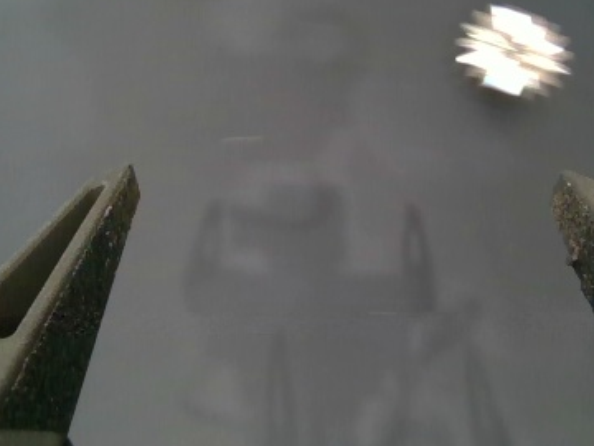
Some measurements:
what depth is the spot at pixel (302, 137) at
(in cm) about 28.5 cm
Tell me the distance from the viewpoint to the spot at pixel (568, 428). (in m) about 0.305 m
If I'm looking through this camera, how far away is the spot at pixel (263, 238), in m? about 0.290 m
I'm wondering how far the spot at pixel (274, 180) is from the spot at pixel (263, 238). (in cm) about 3.2 cm
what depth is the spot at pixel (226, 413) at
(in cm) about 29.7 cm
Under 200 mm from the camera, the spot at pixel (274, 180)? no
